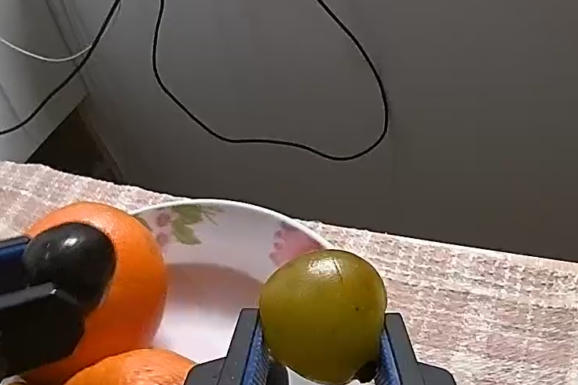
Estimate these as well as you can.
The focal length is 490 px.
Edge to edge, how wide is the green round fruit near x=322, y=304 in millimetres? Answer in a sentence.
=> To fit around the green round fruit near x=322, y=304, the fingers should spread 29 mm.
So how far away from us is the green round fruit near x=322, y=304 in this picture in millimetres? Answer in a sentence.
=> Looking through the camera, the green round fruit near x=322, y=304 is about 106 mm away.
